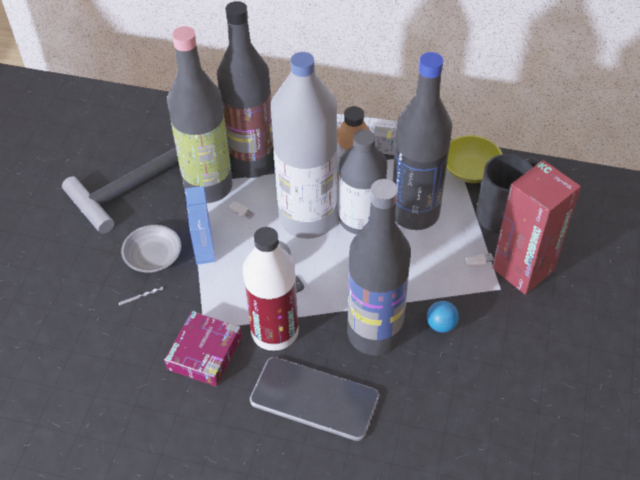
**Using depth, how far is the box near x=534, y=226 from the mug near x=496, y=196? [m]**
0.13

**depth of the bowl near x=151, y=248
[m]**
1.37

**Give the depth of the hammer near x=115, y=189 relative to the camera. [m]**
1.42

